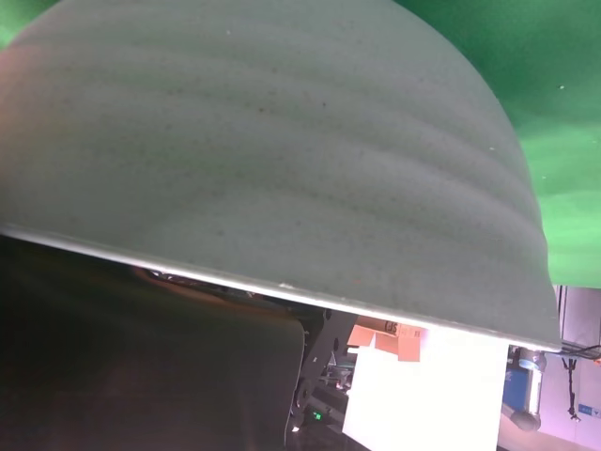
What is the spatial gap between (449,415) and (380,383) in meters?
0.518

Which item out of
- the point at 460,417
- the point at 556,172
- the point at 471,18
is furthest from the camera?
the point at 460,417

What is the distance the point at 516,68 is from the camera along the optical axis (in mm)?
130

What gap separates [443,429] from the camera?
223.5 centimetres

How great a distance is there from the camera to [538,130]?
16.5 centimetres

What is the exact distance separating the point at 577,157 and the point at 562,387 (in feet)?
15.771

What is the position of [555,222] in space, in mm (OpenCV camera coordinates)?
(192, -2, 277)

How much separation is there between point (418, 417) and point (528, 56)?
2688mm

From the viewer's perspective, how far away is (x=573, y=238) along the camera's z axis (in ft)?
1.004

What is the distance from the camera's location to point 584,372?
3.697 meters

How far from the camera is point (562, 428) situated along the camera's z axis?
12.235 ft

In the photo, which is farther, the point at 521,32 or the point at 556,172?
the point at 556,172

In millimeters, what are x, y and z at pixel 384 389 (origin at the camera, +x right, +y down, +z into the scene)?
(568, 1179, 2593)

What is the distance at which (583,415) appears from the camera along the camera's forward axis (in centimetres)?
365.2

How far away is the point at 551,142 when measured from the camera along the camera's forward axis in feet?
0.567

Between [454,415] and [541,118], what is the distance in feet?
8.311

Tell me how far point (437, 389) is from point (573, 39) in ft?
8.577

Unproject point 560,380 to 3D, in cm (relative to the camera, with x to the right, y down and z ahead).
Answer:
(273.1, 166.6, 386.1)

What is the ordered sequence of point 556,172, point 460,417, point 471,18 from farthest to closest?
point 460,417, point 556,172, point 471,18

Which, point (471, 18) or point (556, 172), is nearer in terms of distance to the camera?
point (471, 18)

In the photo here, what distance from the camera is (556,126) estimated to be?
0.159 metres

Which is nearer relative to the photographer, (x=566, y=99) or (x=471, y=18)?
(x=471, y=18)

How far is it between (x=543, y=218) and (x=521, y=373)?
9.316 feet
